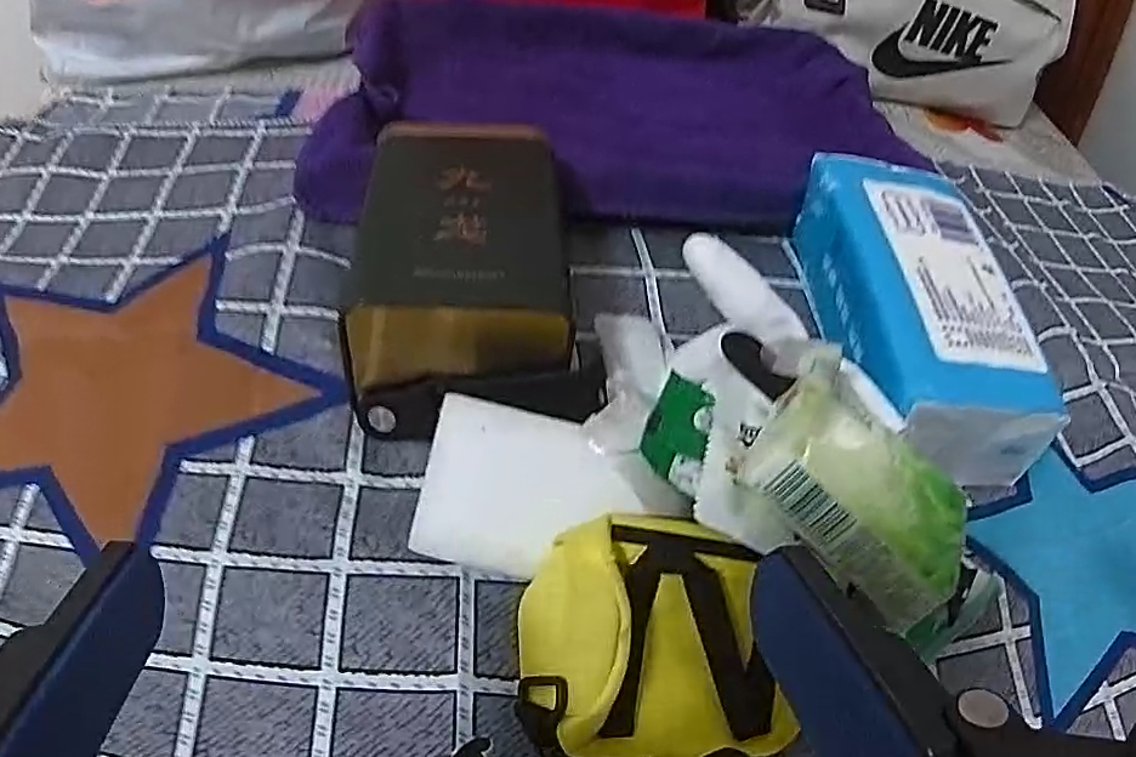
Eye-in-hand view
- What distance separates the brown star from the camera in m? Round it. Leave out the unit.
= 0.29
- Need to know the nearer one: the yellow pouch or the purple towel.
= yellow pouch
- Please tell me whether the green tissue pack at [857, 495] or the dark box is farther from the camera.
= dark box
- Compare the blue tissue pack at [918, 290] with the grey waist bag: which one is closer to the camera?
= blue tissue pack
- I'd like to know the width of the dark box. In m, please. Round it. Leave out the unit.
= 0.08
